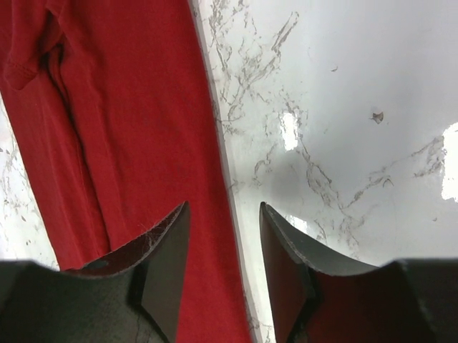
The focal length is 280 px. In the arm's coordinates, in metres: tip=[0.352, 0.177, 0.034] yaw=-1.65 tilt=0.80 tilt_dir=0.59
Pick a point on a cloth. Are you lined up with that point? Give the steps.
Cloth: at (104, 87)
Spot straight below the gripper: (244, 198)
Gap right in the image ≈ -0.108 m
Gap up in the image ≈ 0.066 m
Image right, in the arm's axes = (cos(yaw), sin(yaw)) = (cos(-1.65), sin(-1.65)) = (-0.079, -0.997)
Image up, in the arm's axes = (-sin(yaw), cos(yaw)) = (0.997, -0.079)
Move = gap right × image right + gap up × image up = -0.108 × (-0.079, -0.997) + 0.066 × (0.997, -0.079) = (0.074, 0.102) m
New position = tip + move = (0.352, 0.177) + (0.074, 0.102) = (0.426, 0.279) m
Length of the move = √(0.074² + 0.102²) = 0.126 m
Lined up (within 0.02 m)? 0.126 ≥ 0.02, so no
